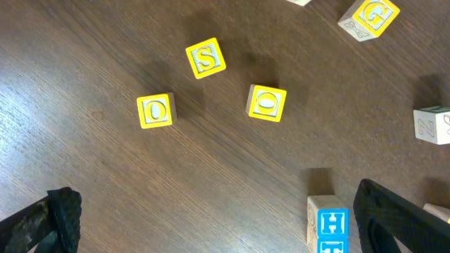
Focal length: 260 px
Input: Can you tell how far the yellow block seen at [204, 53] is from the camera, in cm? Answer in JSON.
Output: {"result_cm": 24.2}
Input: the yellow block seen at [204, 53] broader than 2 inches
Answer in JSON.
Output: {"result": false}
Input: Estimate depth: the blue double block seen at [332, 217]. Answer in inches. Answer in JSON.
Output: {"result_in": 10.0}
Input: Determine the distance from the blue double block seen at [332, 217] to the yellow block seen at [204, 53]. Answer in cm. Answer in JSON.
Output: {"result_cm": 20.0}
